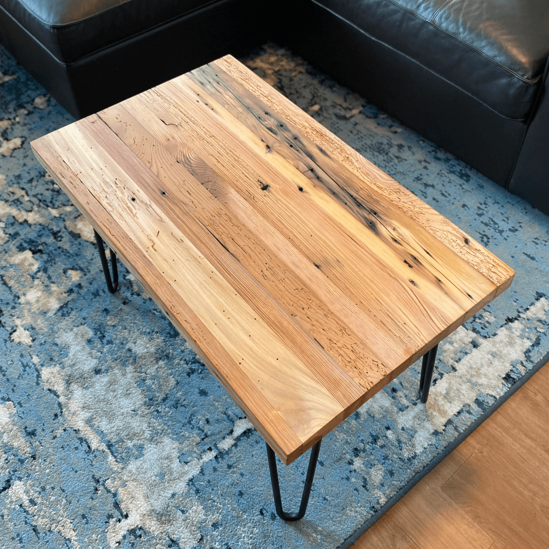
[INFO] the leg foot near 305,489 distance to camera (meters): 2.07
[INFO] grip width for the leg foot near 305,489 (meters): 0.09
